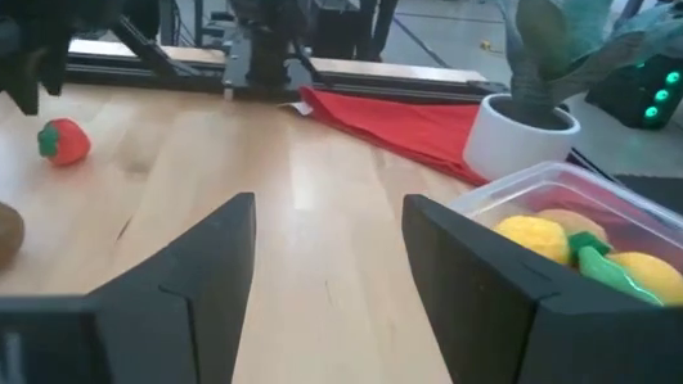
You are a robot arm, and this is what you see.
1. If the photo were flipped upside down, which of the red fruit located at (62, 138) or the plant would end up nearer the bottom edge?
the plant
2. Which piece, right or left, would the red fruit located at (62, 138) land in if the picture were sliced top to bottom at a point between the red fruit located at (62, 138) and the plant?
left
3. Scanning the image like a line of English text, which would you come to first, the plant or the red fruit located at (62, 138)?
the red fruit
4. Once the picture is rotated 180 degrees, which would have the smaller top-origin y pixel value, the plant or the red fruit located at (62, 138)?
the red fruit
